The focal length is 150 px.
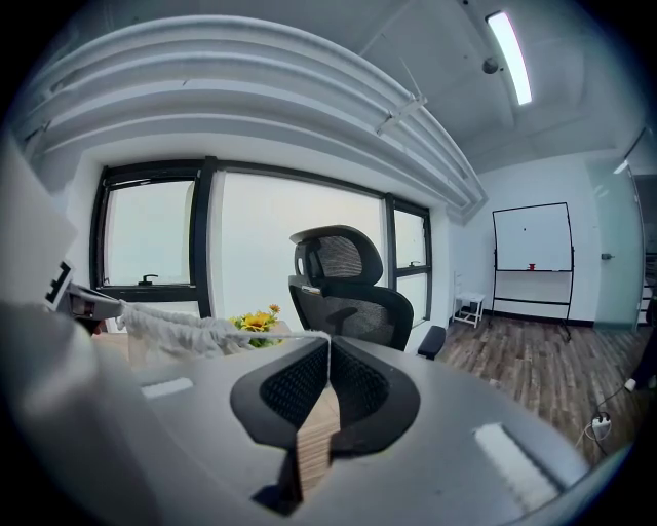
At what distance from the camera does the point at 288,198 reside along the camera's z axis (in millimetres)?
1145

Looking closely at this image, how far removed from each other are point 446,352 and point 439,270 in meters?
1.090

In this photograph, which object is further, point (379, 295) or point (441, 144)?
point (441, 144)

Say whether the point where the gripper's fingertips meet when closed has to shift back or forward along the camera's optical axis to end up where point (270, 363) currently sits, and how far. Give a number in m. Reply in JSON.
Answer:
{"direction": "back", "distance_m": 0.038}

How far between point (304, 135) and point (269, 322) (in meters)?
1.094

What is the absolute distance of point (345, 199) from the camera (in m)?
1.404

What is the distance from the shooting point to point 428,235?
2009 millimetres

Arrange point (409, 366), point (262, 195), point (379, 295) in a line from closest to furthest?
point (409, 366)
point (379, 295)
point (262, 195)

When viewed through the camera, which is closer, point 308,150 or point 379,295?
point 379,295

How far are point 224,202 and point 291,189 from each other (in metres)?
0.511

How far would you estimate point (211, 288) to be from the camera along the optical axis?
0.865m

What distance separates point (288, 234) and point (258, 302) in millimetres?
551

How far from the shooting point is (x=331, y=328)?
508mm

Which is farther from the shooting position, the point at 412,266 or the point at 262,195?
the point at 412,266

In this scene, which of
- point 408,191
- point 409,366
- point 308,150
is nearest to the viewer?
point 409,366

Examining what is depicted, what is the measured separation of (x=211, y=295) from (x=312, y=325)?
0.731 meters

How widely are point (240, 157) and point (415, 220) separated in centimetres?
206.3

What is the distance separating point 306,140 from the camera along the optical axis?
85.5 cm

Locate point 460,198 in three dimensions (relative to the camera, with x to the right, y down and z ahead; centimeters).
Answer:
(213.5, -101.6, 201.3)

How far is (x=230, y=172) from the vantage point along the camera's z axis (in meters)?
0.916

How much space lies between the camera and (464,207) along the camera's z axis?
216.3cm

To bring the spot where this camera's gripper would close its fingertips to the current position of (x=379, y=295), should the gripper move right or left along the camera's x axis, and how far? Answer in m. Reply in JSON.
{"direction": "right", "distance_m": 0.114}

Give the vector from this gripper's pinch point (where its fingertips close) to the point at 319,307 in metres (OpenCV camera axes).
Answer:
(-0.031, 0.108, 0.404)

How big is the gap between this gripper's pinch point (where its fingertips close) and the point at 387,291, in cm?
25.1

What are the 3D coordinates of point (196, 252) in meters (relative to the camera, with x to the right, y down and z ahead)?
(-0.815, -0.049, 0.765)

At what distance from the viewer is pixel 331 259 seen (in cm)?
42.1

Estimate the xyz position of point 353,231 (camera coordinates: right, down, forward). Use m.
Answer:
(0.054, -0.068, 0.363)
